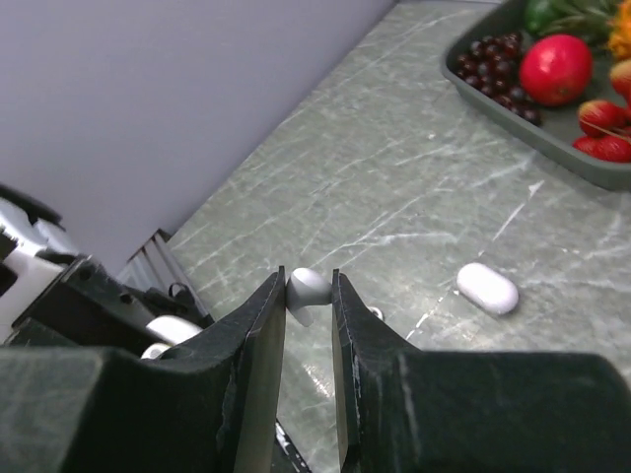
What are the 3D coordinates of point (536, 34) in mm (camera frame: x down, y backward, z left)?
(-283, -543, -304)

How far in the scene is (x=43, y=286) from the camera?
273mm

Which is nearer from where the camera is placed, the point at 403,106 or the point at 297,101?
the point at 403,106

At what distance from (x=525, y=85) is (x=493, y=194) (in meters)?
0.15

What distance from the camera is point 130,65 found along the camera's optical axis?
63.3 centimetres

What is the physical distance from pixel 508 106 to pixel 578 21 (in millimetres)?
139

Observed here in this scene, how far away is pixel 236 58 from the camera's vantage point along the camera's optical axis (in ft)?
2.38

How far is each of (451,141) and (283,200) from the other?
0.29 meters

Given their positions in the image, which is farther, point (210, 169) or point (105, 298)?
point (210, 169)

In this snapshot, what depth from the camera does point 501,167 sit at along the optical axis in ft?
1.65

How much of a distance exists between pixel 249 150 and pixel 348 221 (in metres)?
0.36

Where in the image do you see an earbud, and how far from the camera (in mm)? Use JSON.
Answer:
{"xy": [309, 286], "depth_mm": 144}

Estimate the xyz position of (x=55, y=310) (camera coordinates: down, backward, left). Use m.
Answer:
(0.054, -0.268, 0.186)

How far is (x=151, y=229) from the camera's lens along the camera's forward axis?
78.6cm

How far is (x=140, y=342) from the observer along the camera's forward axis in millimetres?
303

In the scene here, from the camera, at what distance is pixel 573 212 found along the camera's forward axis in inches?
16.87

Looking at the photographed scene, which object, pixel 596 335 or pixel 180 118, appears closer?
pixel 596 335

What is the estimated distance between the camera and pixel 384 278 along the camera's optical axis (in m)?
0.50
